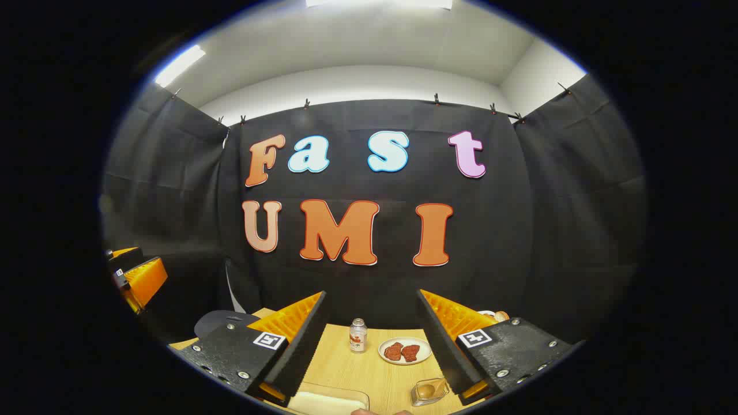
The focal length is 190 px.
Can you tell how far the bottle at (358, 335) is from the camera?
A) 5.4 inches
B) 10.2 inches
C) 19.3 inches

C)

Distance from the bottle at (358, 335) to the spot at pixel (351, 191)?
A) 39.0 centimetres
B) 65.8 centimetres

B)

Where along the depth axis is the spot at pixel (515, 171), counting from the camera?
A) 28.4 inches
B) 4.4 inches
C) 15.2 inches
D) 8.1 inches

A)

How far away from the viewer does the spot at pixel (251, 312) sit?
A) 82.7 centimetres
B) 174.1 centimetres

A)

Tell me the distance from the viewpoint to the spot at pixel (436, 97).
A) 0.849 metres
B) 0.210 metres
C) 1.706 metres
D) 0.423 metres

A)

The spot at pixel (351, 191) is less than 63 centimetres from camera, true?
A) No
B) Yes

A)

